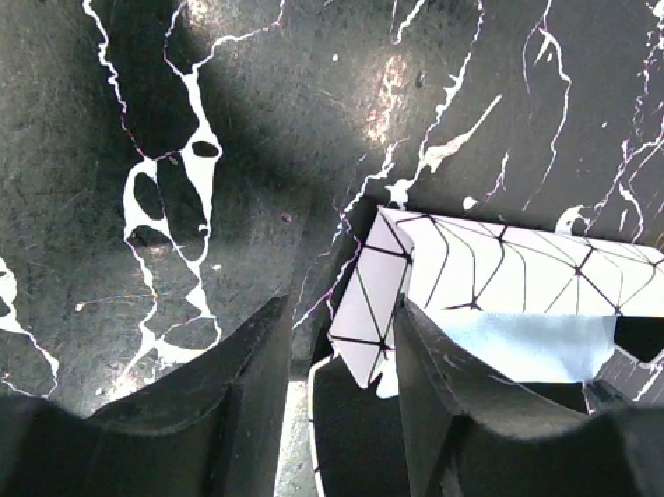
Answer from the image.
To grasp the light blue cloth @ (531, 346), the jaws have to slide right.
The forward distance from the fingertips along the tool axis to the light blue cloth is 4 cm.
